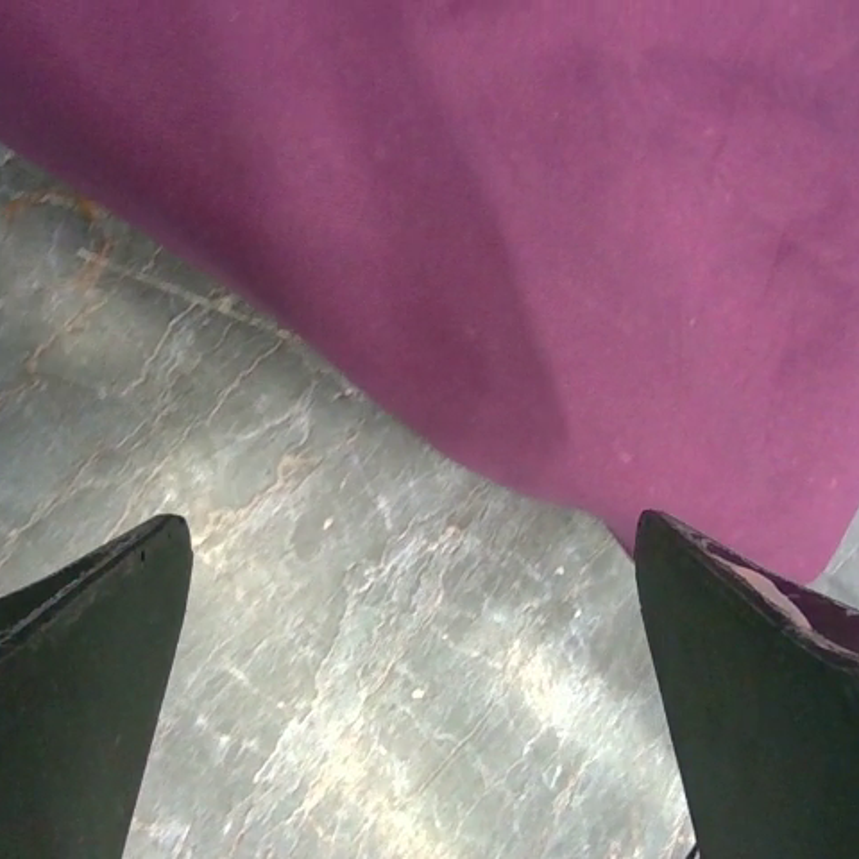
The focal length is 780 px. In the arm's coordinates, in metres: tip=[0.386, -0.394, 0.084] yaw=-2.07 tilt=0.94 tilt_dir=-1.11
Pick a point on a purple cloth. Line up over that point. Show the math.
Purple cloth: pixel (603, 215)
Where the gripper would land: (246, 470)
Gap right in the picture ≈ 0.054 m
Gap up in the picture ≈ 0.061 m
Picture right, in the arm's axes = (cos(yaw), sin(yaw)) = (cos(-2.07), sin(-2.07)) = (-0.479, -0.878)
Picture up, in the arm's axes = (-sin(yaw), cos(yaw)) = (0.878, -0.479)
Move = gap right · picture right + gap up · picture up = 0.054 · (-0.479, -0.878) + 0.061 · (0.878, -0.479) = (0.028, -0.077) m
Target = tip + move = (0.386, -0.394) + (0.028, -0.077) = (0.414, -0.471) m
Distance to move = √(0.028² + (-0.077)²) = 0.082 m
Lined up before the move (within 0.02 m)? 0.082 ≥ 0.02, so no
